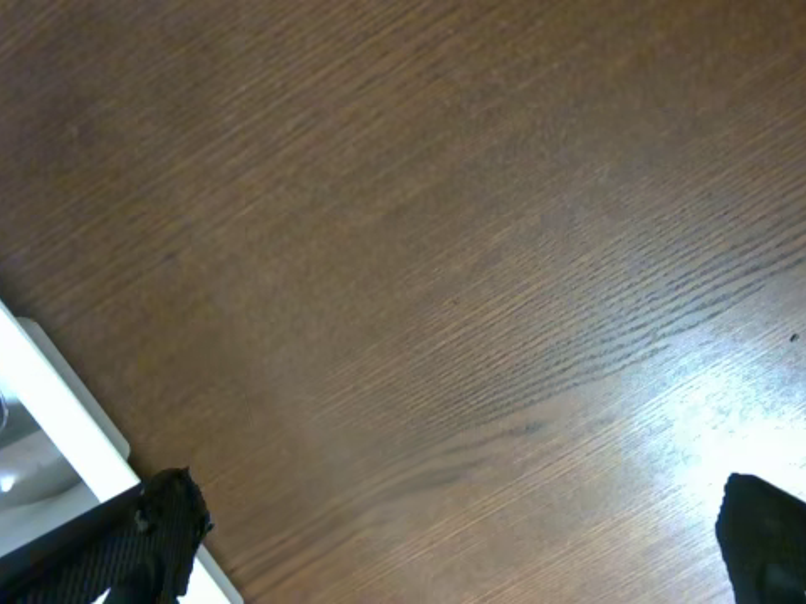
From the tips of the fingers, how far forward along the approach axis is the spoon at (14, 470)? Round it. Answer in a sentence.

To be level with the spoon at (14, 470), the gripper must still advance 0.12m.

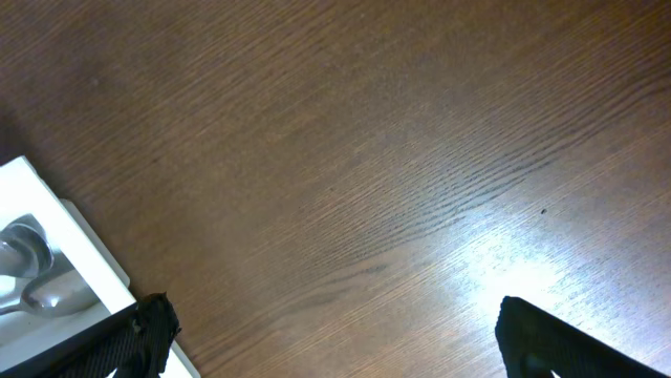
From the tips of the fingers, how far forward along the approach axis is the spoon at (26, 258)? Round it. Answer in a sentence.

To be level with the spoon at (26, 258), the gripper must still advance 0.12m.

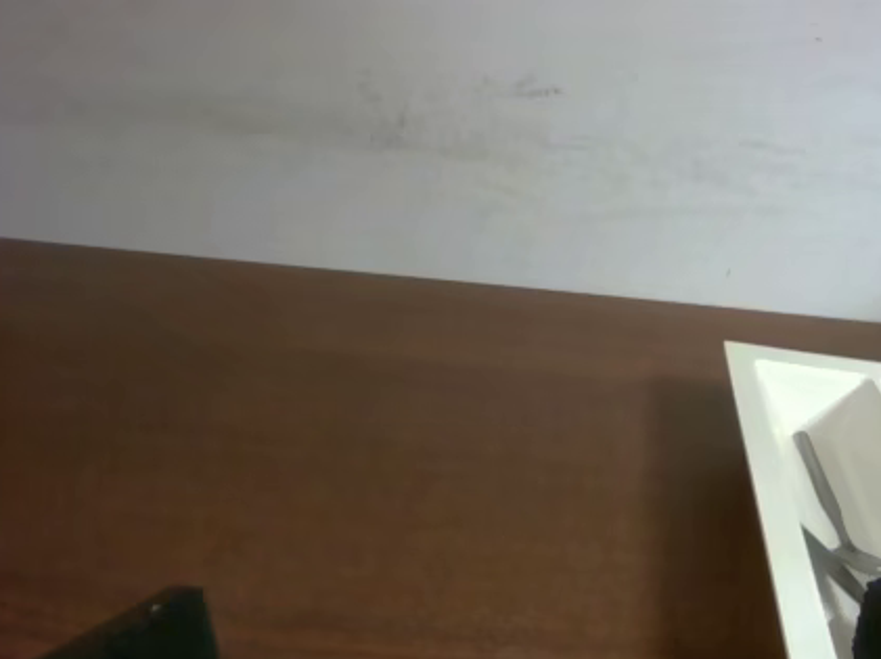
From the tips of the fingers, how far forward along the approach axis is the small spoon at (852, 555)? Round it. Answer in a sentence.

To be level with the small spoon at (852, 555), the gripper must still advance 0.20m.

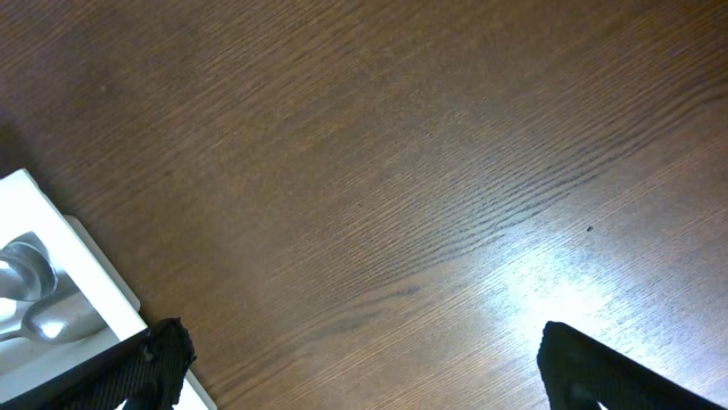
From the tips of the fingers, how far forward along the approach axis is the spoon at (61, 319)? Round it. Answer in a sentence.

To be level with the spoon at (61, 319), the gripper must still advance 0.12m.

